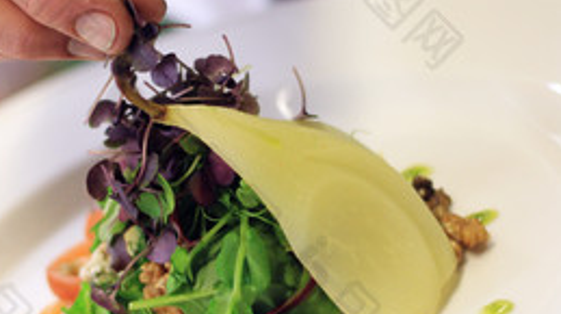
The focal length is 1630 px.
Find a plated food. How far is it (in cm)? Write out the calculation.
Position in the image: (237, 239)
Opposite edges: (55, 260), (484, 243)
Span in pixels = sqrt((484 - 55)^2 + (260 - 243)^2) = 429 px
True span: about 13.0 cm
Distance = focal length * true span / span in pixels = 1630 * 13.0 / 429 = 49.4 cm
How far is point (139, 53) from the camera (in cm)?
48.0
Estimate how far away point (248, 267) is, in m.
0.492
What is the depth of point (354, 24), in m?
0.613
